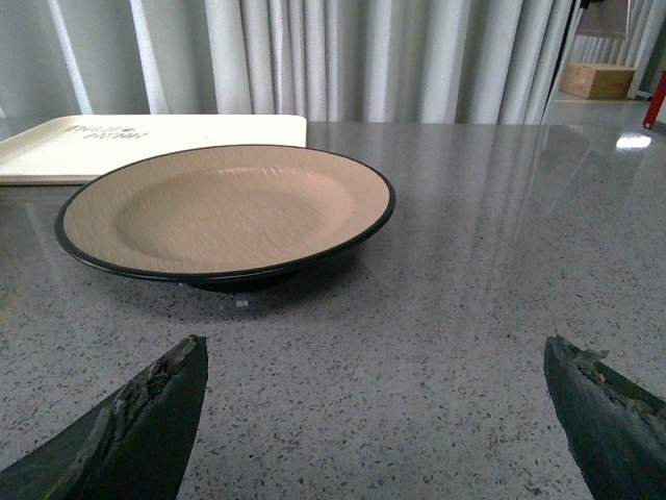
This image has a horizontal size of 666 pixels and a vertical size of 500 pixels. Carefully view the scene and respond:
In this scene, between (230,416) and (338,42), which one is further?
(338,42)

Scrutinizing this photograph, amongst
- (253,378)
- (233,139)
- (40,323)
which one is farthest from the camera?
(233,139)

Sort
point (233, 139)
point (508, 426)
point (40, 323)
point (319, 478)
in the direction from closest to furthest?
point (319, 478), point (508, 426), point (40, 323), point (233, 139)

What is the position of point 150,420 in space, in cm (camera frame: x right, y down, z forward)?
(-3.3, 3.0, 7.4)

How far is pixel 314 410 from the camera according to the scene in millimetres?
189

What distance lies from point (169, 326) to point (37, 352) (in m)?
0.067

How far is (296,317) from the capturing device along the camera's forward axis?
24.8 centimetres

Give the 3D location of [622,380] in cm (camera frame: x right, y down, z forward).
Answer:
(5.7, 2.5, 8.1)

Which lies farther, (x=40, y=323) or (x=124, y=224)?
(x=124, y=224)

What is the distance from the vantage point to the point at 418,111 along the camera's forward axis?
0.720m

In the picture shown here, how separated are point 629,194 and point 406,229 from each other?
0.887ft

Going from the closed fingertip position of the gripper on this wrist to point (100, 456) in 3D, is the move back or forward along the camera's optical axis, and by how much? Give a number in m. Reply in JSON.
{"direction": "back", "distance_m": 0.038}

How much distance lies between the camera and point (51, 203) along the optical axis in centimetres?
38.9

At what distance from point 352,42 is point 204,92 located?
0.855ft

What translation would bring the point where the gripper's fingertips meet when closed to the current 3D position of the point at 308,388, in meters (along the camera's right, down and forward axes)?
(-0.020, 0.042, 0.101)

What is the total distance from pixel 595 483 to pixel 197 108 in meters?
0.752

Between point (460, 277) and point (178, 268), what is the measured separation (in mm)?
186

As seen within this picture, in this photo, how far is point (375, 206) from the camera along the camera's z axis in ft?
0.916

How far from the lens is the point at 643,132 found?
68.2 cm

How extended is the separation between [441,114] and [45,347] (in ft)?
2.133

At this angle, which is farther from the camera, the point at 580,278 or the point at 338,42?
the point at 338,42

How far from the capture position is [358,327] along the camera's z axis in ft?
0.789

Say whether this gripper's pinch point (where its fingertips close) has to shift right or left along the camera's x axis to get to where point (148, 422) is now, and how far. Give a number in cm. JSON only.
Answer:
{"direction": "left", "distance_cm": 4.1}

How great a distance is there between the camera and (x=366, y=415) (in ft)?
0.616

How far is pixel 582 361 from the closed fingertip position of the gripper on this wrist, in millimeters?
47

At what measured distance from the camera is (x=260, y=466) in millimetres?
166

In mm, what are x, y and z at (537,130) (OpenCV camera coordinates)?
(340, -207, 685)
